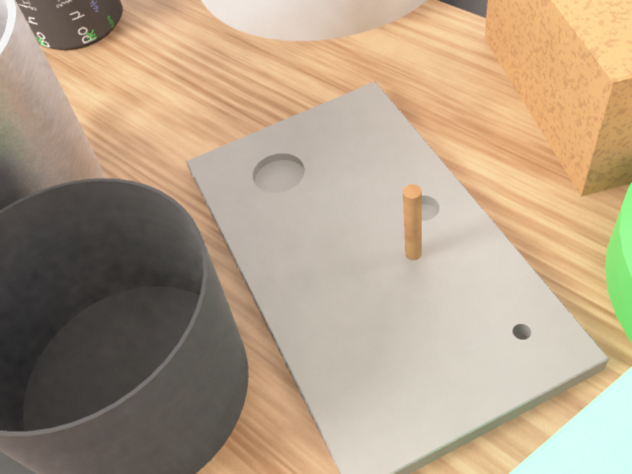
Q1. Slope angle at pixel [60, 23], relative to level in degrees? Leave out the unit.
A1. 90

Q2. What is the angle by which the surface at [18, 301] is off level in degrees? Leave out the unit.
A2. 88

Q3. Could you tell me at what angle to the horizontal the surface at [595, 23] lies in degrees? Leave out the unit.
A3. 0

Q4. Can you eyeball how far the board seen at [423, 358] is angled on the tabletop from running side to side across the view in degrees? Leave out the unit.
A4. 65

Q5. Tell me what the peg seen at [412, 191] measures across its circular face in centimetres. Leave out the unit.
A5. 0.6

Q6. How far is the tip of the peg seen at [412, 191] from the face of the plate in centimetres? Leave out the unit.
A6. 3.6

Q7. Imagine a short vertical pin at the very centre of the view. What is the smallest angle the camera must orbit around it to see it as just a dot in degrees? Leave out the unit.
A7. 37

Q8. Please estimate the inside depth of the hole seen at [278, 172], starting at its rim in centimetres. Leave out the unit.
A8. 0.4

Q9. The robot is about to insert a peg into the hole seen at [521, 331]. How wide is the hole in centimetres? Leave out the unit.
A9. 0.6

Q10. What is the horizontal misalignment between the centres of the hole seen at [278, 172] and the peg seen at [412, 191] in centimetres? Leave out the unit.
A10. 7.1

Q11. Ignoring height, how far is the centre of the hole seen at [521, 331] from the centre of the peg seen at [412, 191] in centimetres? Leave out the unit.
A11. 4.9

